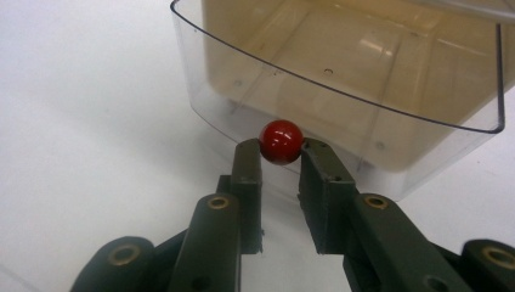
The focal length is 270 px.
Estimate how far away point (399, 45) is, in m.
0.201
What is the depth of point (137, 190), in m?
0.145
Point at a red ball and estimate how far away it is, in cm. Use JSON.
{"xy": [281, 138], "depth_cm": 9.7}
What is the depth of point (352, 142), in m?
0.147
